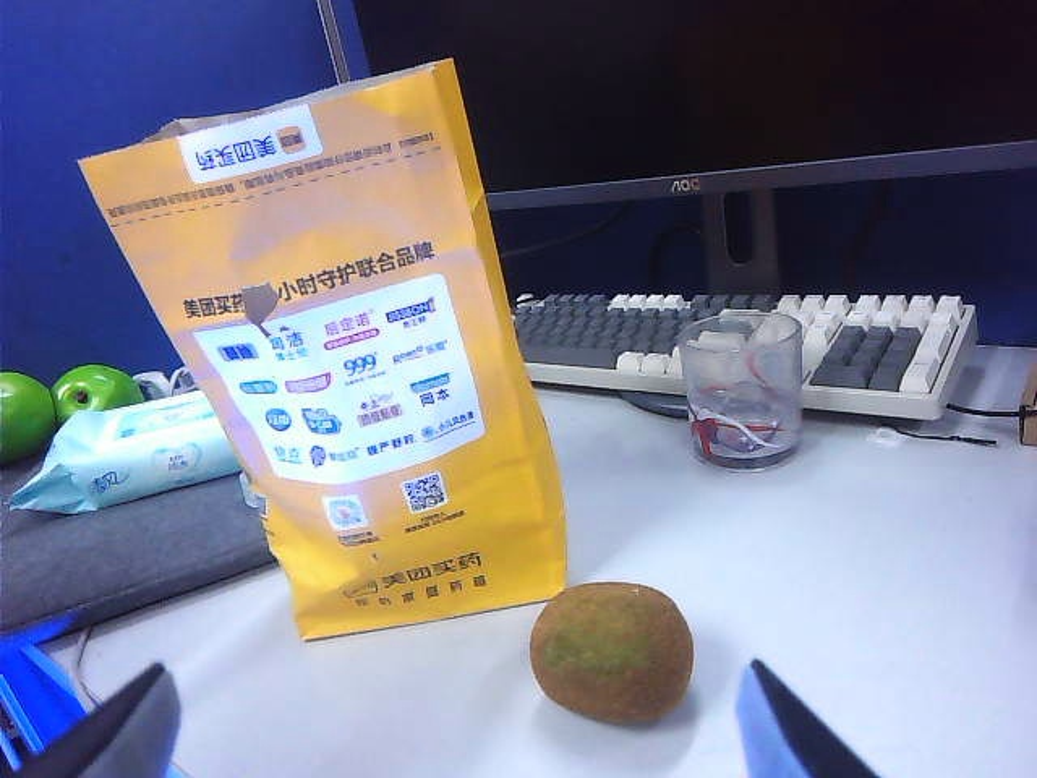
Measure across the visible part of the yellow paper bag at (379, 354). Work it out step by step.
Actual size ≈ 14.7 cm
Edges: (210, 398), (508, 322)
Size in the image = √((508 − 210)² + (398 − 322)²) = 308 px
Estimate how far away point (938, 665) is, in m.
0.326
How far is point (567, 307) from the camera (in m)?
0.757
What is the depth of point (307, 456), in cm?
35.3
